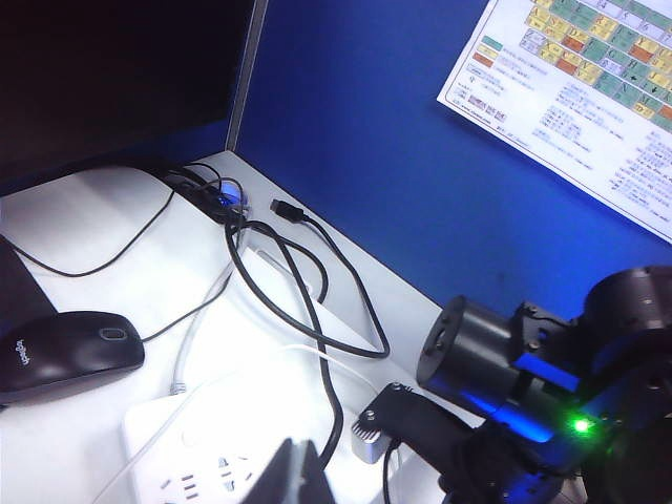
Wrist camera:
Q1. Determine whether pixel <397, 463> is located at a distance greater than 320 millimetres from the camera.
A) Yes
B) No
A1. A) Yes

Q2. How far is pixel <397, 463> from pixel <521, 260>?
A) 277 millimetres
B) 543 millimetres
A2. A) 277 millimetres

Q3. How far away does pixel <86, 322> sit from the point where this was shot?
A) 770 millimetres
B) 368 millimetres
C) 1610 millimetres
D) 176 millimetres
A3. B) 368 millimetres

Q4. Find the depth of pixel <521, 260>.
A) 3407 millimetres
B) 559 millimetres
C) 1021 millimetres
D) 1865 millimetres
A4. B) 559 millimetres

